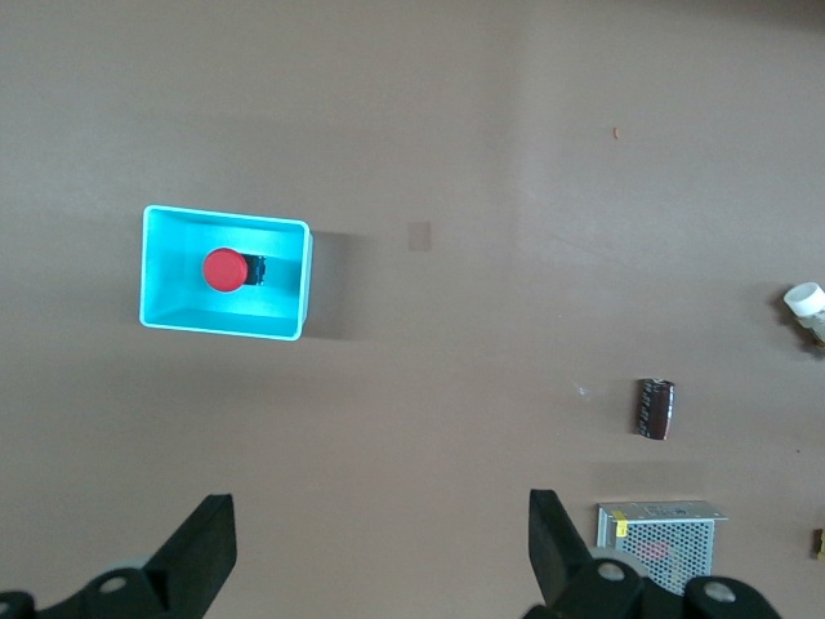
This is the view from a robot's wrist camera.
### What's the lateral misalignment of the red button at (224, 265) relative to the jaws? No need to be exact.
Left by 16 centimeters

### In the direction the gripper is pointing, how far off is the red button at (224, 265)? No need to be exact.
28 centimeters

